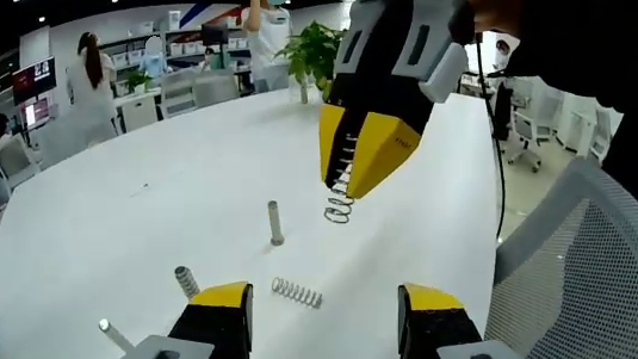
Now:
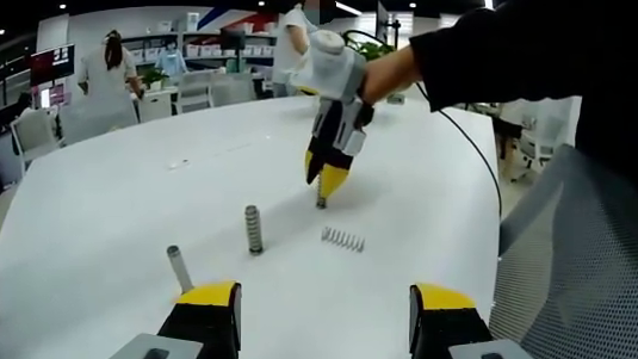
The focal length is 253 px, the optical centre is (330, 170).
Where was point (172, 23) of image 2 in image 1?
[153, 23]
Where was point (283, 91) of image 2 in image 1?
[263, 86]
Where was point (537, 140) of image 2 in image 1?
[533, 120]
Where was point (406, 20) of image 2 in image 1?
hidden
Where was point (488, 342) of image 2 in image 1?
on the gripper
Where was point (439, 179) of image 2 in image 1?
[426, 189]
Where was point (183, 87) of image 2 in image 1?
[166, 88]
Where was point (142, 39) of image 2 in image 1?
[125, 43]
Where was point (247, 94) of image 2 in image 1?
[232, 91]
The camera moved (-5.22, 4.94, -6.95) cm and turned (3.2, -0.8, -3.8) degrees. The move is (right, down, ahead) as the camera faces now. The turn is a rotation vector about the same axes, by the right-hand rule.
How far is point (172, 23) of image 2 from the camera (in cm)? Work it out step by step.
Same point in image 1: (153, 23)
Lens distortion: too large to triangulate
Depth by eye ≈ 389.3 cm
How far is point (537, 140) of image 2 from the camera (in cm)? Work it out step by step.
Same point in image 1: (533, 120)
Lens distortion: too large to triangulate
Depth by eye ≈ 210.5 cm
